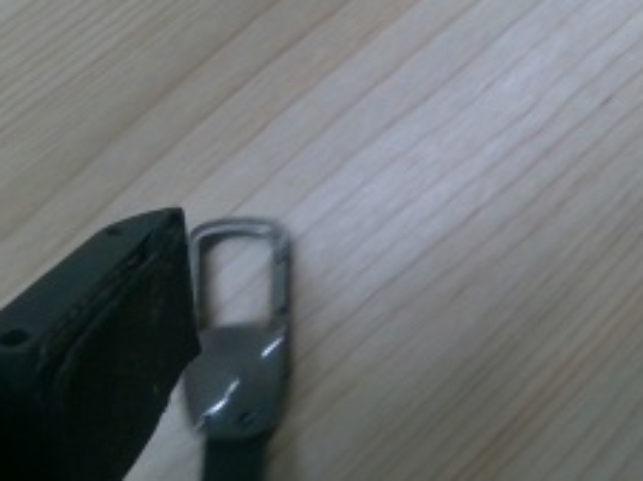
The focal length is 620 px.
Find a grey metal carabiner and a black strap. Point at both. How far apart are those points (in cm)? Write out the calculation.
Grey metal carabiner: at (234, 379), depth ≈ 12.1 cm
Black strap: at (234, 459), depth ≈ 11.9 cm
Offset across the image ≈ 1.5 cm
Depth offset = 12.1 − 11.9 = 0.2 cm
Total distance = √(offset across the image² + depth offset²) = √(1.5² + 0.2²) = 1.5 cm
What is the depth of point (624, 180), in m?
0.128
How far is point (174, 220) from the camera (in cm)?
8.7
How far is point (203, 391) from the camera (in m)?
0.120
